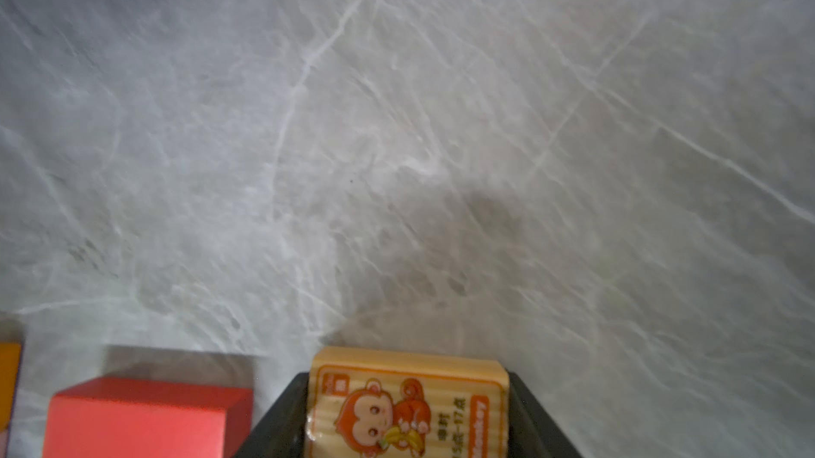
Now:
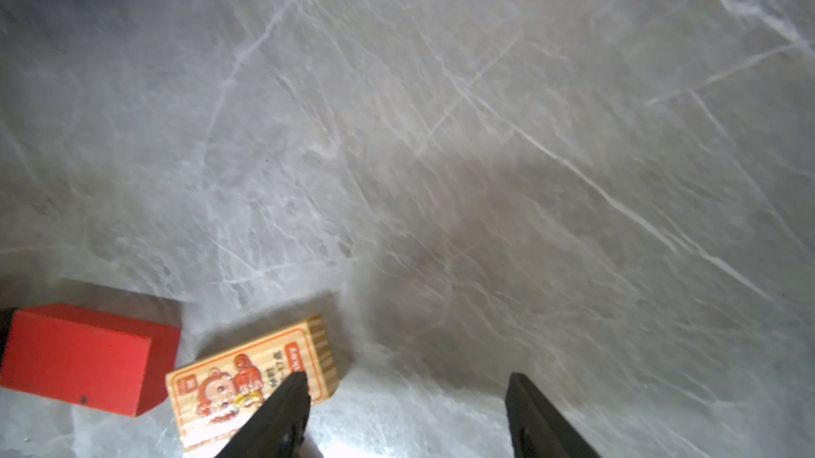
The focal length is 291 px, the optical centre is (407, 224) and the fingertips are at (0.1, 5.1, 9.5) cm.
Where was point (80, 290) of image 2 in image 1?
[129, 353]
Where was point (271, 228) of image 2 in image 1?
[362, 265]
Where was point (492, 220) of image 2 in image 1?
[642, 240]
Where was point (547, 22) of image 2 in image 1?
out of view
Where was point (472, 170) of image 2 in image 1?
[609, 179]
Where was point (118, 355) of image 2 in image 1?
[187, 438]
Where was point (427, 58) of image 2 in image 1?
[539, 46]
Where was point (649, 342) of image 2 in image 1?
out of view
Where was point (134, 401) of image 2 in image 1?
out of view
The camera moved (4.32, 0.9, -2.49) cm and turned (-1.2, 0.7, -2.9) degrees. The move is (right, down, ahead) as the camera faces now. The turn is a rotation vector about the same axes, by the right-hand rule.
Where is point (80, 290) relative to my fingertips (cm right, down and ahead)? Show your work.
In image 1: (129, 353)
Lens distortion: small
Corrected for the turn = (129, 353) rotated by (1.2, -0.7, 2.9) degrees = (118, 333)
Shift in y = 333 - 290 = 43 px
Pixels from centre = 333 - 224 = 109 px
Depth = (focal length × move down - pixels from centre × move ahead) / shift = (291 × 0.9 - 109 × (-2.49)) / 43 = (261.9 - (-271.41)) / 43 = 533.31 / 43 = 12.4 cm
Right of the camera ≈ -14.0 cm
Down from the camera ≈ 2.6 cm
From the fingertips = (right, down, depth) - fingertips = (-14.0, 2.6, 12.4) - (0.1, 5.1, 9.5) = (-14.1, -2.5, 2.9) cm
Between the fingers? no
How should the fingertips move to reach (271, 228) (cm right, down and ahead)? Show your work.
In image 1: (362, 265)
Lens distortion: small
Corrected for the turn = (362, 265) rotated by (1.2, -0.7, 2.9) degrees = (357, 256)
Shift in x = 357 - 271 = 86 px
Pixels from centre = 357 - 407 = -50 px
Depth = (focal length × move right - pixels from centre × move ahead) / shift = (291 × 4.32 - (-50) × (-2.49)) / 86 = (1257.12 - 124.5) / 86 = 1132.62 / 86 = 13.2 cm
Right of the camera = (x - centre x) × depth / focal length = (271 - 407) × 13.2 / 291 = -6.2 cm
Down from the camera = (y - centre y) × depth / focal length = (228 - 224) × 13.2 / 291 = 0.2 cm
From the fingertips = (right, down, depth) - fingertips = (-6.2, 0.2, 13.2) - (0.1, 5.1, 9.5) = (-6.3, -4.9, 3.7) cm
Between the fingers? no
